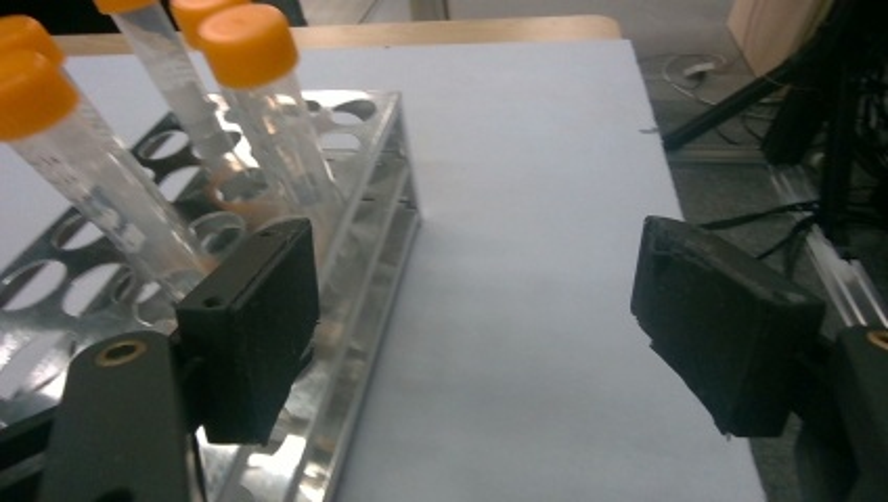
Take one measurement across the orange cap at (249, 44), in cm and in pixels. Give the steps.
True size ≈ 2.0 cm
Edge pixels: (209, 60), (287, 31)
Size in pixels = sqrt((287 - 209)^2 + (60 - 31)^2) = 83 px
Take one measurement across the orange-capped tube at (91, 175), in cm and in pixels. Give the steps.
True size ≈ 1.9 cm
Edge pixels: (65, 198), (123, 149)
Size in pixels = sqrt((123 - 65)^2 + (198 - 149)^2) = 76 px
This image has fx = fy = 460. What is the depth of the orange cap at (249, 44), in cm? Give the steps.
Distance = focal length * true size / size in pixels = 460 * 2.0 / 83 = 11.1 cm
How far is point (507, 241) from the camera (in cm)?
22.9
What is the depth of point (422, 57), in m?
0.374
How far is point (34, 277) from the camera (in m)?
0.139
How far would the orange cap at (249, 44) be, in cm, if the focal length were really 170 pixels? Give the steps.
Distance = focal length * true size / size in pixels = 170 * 2.0 / 83 = 4.1 cm
